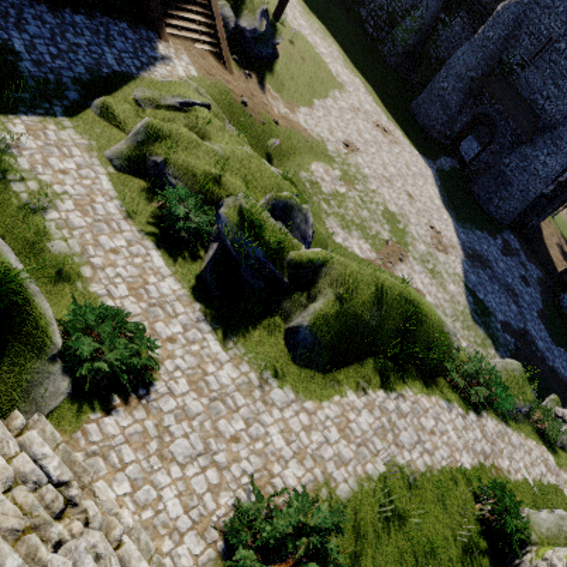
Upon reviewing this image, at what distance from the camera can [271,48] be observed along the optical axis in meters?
25.9

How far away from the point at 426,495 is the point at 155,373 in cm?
756

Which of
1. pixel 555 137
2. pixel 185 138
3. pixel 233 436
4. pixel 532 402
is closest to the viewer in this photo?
pixel 233 436

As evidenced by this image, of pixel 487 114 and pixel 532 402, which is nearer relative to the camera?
pixel 532 402

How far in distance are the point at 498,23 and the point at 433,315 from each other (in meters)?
26.5

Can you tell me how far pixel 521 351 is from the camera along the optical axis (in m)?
24.3

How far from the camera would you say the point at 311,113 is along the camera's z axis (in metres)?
26.8

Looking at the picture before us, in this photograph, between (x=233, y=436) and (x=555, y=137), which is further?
(x=555, y=137)

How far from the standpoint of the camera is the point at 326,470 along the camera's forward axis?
1030 centimetres

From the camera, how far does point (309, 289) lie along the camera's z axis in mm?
13134

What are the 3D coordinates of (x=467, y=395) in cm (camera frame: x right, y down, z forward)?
(645, 394, 1486)

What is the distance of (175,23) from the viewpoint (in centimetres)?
2001

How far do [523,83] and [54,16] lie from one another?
94.5 feet

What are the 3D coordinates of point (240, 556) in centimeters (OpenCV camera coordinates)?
(-74, 485, 770)

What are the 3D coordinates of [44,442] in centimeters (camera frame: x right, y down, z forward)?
(-391, 267, 771)

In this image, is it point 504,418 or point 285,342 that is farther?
point 504,418

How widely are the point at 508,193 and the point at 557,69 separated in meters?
8.25

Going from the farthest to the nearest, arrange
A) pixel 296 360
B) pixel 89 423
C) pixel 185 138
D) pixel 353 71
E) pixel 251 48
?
1. pixel 353 71
2. pixel 251 48
3. pixel 185 138
4. pixel 296 360
5. pixel 89 423

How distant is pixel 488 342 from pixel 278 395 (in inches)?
624

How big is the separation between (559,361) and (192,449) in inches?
995

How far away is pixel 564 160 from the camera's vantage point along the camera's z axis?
99.7ft

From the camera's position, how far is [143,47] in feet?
60.3

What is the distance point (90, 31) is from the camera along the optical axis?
1729cm
